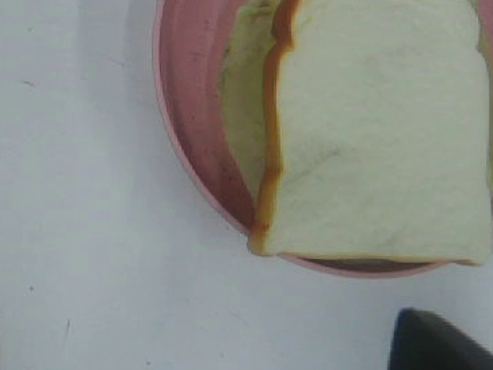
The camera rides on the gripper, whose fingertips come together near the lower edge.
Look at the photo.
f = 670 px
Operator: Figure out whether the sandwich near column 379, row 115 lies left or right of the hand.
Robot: right
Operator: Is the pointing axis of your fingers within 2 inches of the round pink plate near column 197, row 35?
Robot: yes
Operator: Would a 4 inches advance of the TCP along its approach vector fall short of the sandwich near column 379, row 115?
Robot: yes
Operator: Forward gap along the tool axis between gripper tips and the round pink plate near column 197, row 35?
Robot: 9.4 inches
